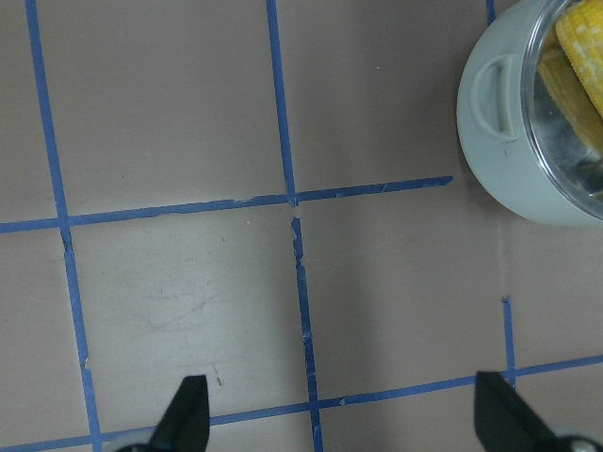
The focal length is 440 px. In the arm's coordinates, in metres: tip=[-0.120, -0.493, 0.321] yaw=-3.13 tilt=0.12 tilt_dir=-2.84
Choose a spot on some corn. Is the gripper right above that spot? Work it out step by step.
Corn: pixel (578, 27)
Where the gripper would land: (283, 258)
Gap right in the image ~ 0.277 m
Gap up in the image ~ 0.224 m
Image right, in the arm's axes = (cos(yaw), sin(yaw)) = (cos(-3.13), sin(-3.13)) = (-1.000, -0.012)
Image up, in the arm's axes = (-sin(yaw), cos(yaw)) = (0.012, -1.000)
Move = gap right * image right + gap up * image up = 0.277 * (-1.000, -0.012) + 0.224 * (0.012, -1.000) = (-0.274, -0.227) m
Goal = tip + move = (-0.120, -0.493) + (-0.274, -0.227) = (-0.394, -0.720) m
Length of the move = sqrt((-0.274)**2 + (-0.227)**2) = 0.356 m
Lined up (within 0.02 m)? 0.356 >= 0.02, so no
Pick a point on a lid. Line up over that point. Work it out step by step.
Lid: pixel (562, 118)
Where the gripper would land: (283, 258)
Gap right in the image ~ 0.295 m
Gap up in the image ~ 0.148 m
Image right, in the arm's axes = (cos(yaw), sin(yaw)) = (cos(-3.13), sin(-3.13)) = (-1.000, -0.012)
Image up, in the arm's axes = (-sin(yaw), cos(yaw)) = (0.012, -1.000)
Move = gap right * image right + gap up * image up = 0.295 * (-1.000, -0.012) + 0.148 * (0.012, -1.000) = (-0.293, -0.152) m
Goal = tip + move = (-0.120, -0.493) + (-0.293, -0.152) = (-0.413, -0.645) m
Length of the move = sqrt((-0.293)**2 + (-0.152)**2) = 0.330 m
Lined up before moving (within 0.02 m)? 0.330 >= 0.02, so no
